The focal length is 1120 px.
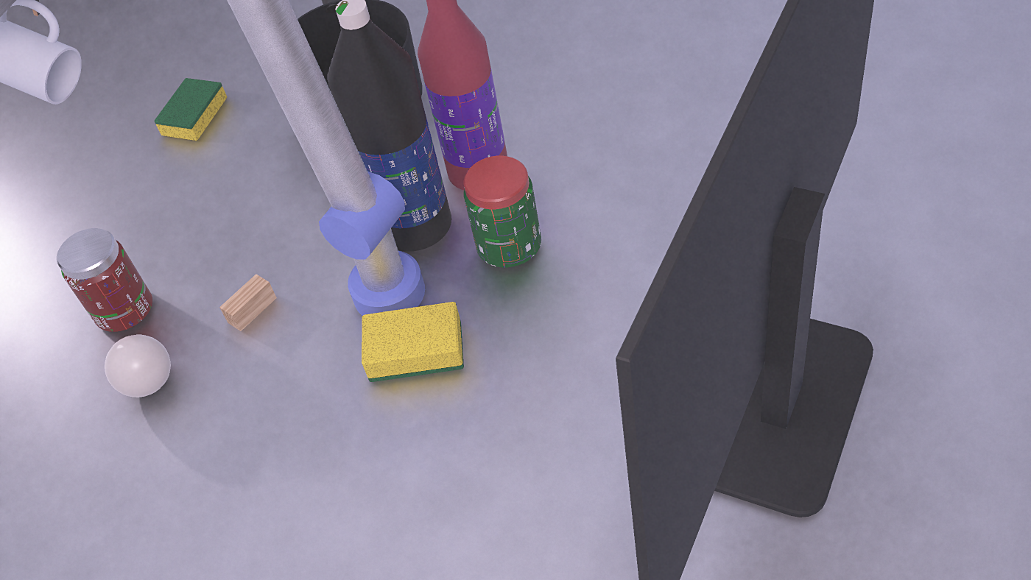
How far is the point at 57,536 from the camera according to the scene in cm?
111.2

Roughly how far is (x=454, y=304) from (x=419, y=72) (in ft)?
1.33

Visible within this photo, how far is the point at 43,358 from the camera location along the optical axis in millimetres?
1261

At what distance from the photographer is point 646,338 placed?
1.936 feet

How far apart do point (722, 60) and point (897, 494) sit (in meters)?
0.64

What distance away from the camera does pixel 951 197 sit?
123.6cm

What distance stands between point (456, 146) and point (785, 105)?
1.854 feet

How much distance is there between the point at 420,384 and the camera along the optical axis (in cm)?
117.0

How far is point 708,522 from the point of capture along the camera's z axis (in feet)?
3.38

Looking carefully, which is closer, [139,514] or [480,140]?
[139,514]

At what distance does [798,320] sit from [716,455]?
0.14 metres

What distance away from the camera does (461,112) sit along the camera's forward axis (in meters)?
1.24

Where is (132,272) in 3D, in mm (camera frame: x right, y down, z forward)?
(-424, -19, 1239)

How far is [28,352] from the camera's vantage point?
1269 mm

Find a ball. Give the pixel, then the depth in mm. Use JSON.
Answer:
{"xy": [137, 366], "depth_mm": 1161}

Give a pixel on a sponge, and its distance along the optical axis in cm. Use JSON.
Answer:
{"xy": [191, 109], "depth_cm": 146.4}

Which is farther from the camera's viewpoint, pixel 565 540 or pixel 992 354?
pixel 992 354

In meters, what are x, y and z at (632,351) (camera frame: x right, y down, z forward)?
(0.060, 0.032, 0.575)
